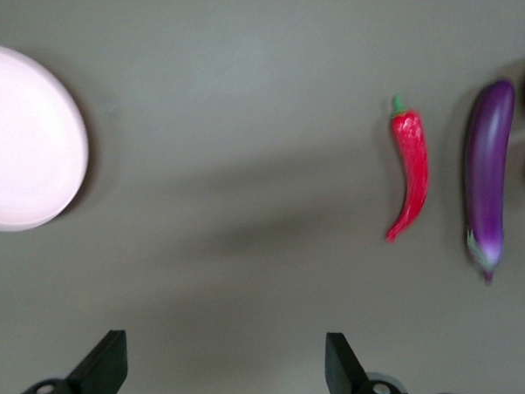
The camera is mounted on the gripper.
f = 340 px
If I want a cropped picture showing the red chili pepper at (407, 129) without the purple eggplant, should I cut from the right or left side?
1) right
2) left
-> 1) right
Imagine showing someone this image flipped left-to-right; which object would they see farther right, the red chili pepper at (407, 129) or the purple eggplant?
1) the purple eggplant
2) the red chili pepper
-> 2) the red chili pepper
